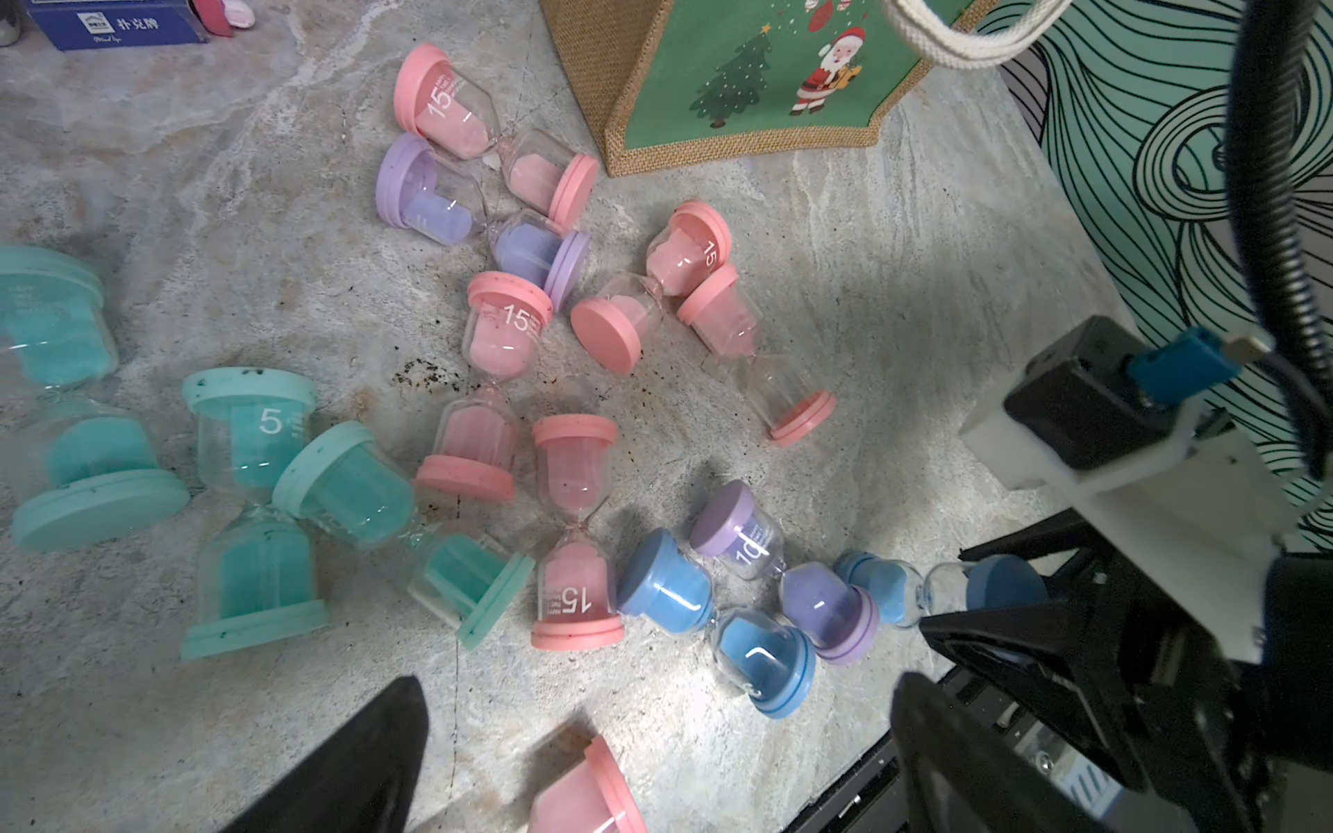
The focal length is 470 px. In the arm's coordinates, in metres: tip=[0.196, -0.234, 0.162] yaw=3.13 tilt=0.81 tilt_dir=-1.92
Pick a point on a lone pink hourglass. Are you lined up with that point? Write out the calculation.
Lone pink hourglass: pixel (583, 793)
Spot straight below the gripper: (569, 626)
Gap right in the picture ≈ 0.013 m
Gap up in the picture ≈ -0.066 m
Picture right, in the arm's axes = (cos(yaw), sin(yaw)) = (cos(3.13), sin(3.13)) = (-1.000, 0.012)
Picture up, in the arm's axes = (-sin(yaw), cos(yaw)) = (-0.012, -1.000)
Move = gap right × picture right + gap up × picture up = 0.013 × (-1.000, 0.012) + (-0.066) × (-0.012, -1.000) = (-0.012, 0.066) m
Target = tip + move = (0.196, -0.234) + (-0.012, 0.066) = (0.184, -0.168) m
Length of the move = √((-0.012)² + 0.066²) = 0.067 m
Lined up (within 0.02 m)? 0.067 ≥ 0.02, so no
